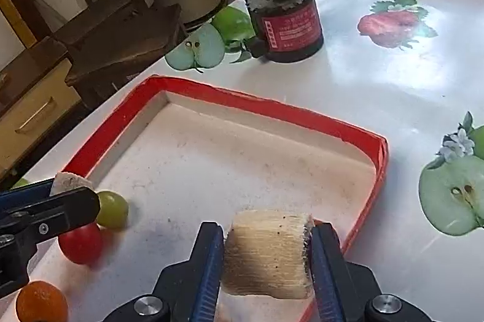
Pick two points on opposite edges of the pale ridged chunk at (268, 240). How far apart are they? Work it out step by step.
Physical span ≈ 3.1 cm
Endpoints: (265, 295), (271, 209)
Span in pixels = √((271 − 265)² + (295 − 209)²) = 86 px
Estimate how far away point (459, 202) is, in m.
0.198
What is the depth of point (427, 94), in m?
0.257
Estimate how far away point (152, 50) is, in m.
1.000
